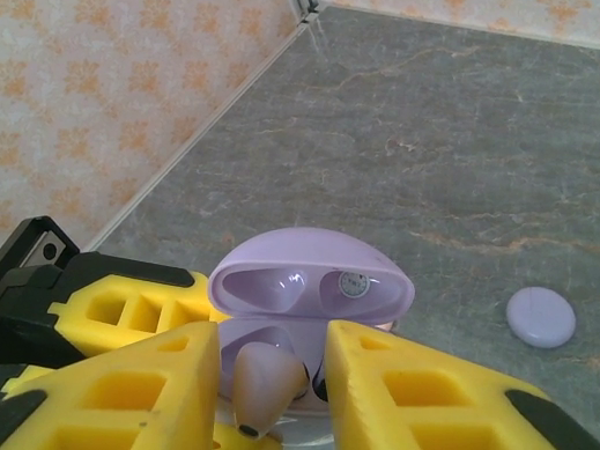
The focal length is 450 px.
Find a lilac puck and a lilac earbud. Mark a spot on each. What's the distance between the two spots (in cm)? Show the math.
Lilac puck: pixel (541, 316), depth ~ 36.5 cm
Lilac earbud: pixel (268, 383), depth ~ 9.4 cm
Offset across the image ~ 23.2 cm
Depth offset = 36.5 - 9.4 = 27.1 cm
Total distance = sqrt(offset across the image**2 + depth offset**2) = sqrt(23.2**2 + 27.1**2) = 35.7 cm
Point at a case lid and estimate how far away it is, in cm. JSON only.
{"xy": [311, 285], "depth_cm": 10.2}
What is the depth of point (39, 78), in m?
0.587
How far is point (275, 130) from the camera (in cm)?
64.8
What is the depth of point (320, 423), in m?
0.105
